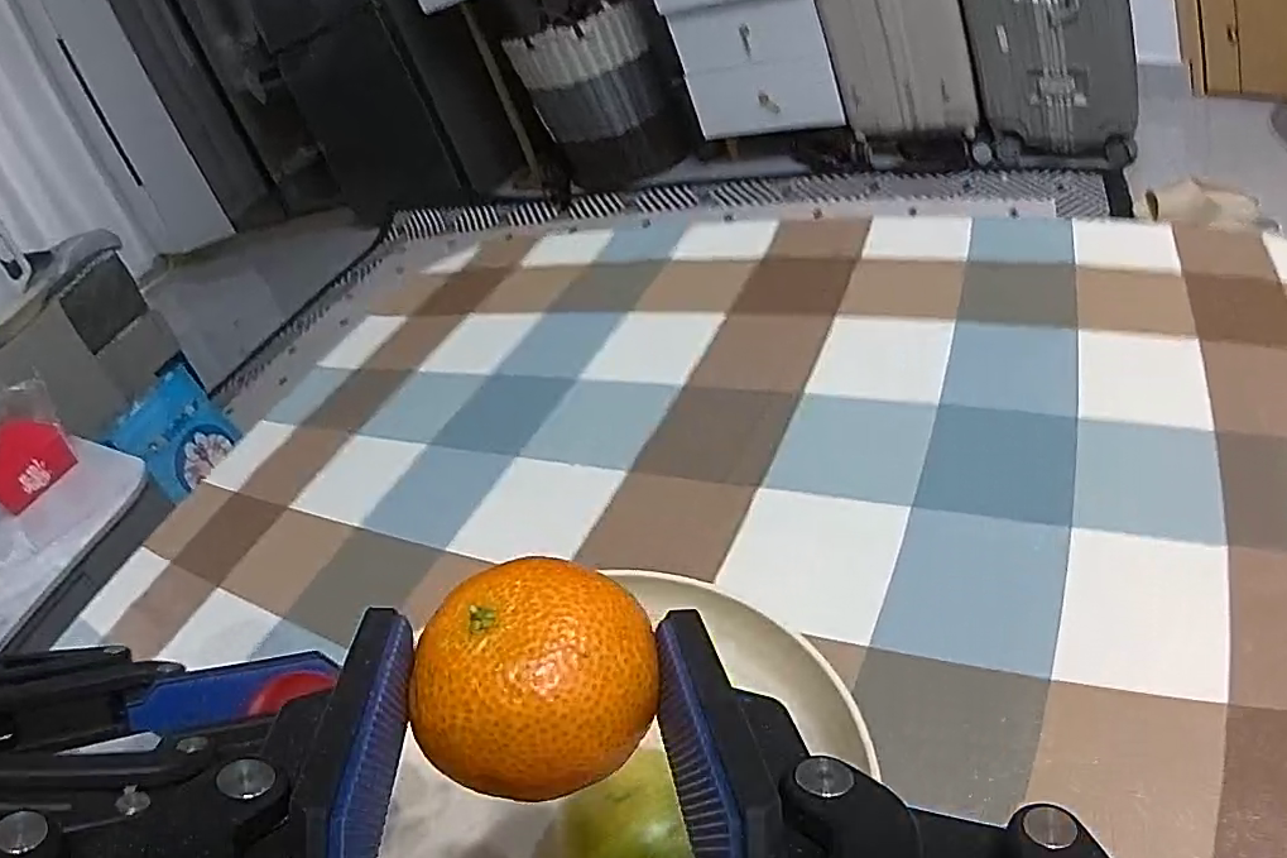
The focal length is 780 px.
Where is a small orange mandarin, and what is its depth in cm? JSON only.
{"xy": [534, 693], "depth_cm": 10.9}
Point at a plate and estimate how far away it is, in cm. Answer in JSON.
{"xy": [835, 706], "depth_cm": 20.2}
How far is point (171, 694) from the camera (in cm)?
19.7
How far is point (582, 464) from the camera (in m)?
0.373
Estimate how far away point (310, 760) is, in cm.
8.4
